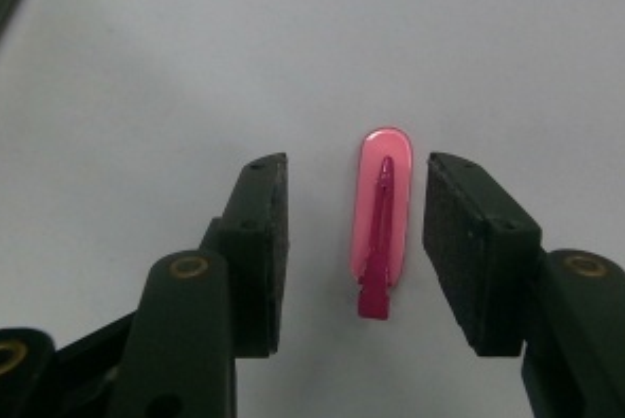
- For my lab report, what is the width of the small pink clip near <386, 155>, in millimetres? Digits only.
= 15
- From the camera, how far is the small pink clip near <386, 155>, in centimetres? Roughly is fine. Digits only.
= 13
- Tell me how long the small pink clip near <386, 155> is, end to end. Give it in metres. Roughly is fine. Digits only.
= 0.05
